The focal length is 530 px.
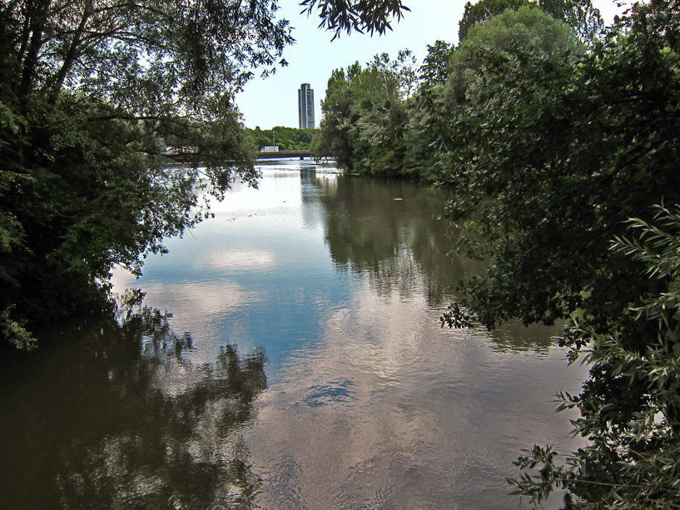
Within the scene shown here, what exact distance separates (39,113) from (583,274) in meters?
10.4

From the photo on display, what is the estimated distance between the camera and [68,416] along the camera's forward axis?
8.06m

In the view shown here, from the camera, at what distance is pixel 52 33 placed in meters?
11.4

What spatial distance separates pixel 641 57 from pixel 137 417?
7852 mm

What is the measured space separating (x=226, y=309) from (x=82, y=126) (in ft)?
16.3

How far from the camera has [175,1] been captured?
28.2ft

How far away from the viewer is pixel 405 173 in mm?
47842

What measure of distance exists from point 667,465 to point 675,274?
106 cm

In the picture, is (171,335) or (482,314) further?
(171,335)

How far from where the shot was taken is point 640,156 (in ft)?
16.7

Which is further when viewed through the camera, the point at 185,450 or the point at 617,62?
the point at 185,450

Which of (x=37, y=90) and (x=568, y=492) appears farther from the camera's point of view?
(x=37, y=90)

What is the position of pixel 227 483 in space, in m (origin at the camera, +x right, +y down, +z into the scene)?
(-1.31, 2.68, 6.27)

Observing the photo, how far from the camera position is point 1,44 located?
10045 mm

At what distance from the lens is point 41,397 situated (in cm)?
868

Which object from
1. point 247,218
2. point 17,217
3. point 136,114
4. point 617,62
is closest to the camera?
point 617,62

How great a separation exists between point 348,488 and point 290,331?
5141 mm

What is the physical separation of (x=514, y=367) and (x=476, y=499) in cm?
351

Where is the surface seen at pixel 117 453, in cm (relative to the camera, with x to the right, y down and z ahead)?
(-289, 258, 703)

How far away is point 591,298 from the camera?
5.07m

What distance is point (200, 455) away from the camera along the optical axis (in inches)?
271

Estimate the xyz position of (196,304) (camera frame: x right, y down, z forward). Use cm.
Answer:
(-346, 120, 1290)

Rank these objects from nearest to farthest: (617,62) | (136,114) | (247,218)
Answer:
(617,62) < (136,114) < (247,218)
